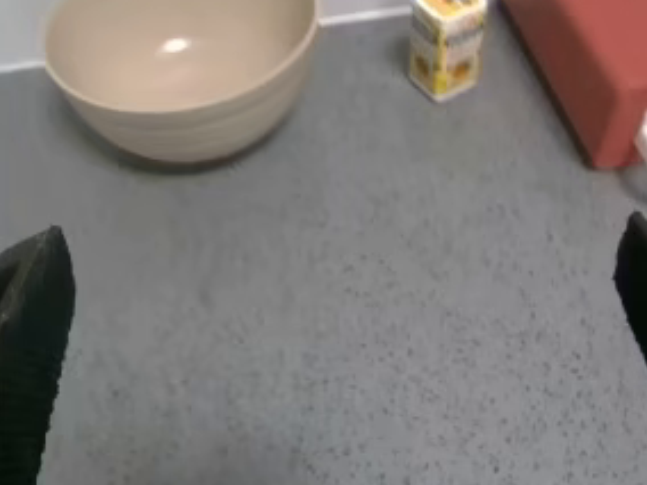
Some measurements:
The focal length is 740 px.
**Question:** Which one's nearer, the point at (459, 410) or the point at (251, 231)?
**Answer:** the point at (459, 410)

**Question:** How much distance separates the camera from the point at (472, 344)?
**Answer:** 45.5 cm

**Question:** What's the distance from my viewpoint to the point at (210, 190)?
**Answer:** 54.3 cm

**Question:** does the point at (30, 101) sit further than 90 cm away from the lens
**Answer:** no

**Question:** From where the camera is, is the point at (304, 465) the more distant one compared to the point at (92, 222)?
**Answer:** no

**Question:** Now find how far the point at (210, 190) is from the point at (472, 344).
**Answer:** 22.0 cm

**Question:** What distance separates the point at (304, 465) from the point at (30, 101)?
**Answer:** 39.6 cm

